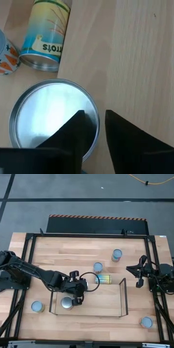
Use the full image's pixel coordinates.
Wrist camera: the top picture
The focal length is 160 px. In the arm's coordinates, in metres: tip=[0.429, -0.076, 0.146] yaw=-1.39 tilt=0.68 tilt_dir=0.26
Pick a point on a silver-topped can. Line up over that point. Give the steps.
Silver-topped can: pixel (50, 116)
Going straight down, the gripper lands at: (94, 116)
Offset right in the image ≈ -0.032 m
Offset up in the image ≈ 0.001 m
Image right, in the arm's axes = (cos(yaw), sin(yaw)) = (cos(-1.39), sin(-1.39)) = (0.180, -0.984)
Image up, in the arm's axes = (-sin(yaw), cos(yaw)) = (0.984, 0.180)
Move = offset right × image right + offset up × image up = -0.032 × (0.180, -0.984) + 0.001 × (0.984, 0.180) = (-0.005, 0.032) m
Goal = tip + move = (0.429, -0.076) + (-0.005, 0.032) = (0.424, -0.044) m
Distance to move = √((-0.005)² + 0.032²) = 0.032 m
Lined up to begin with (within 0.02 m)? 0.032 ≥ 0.02, so no
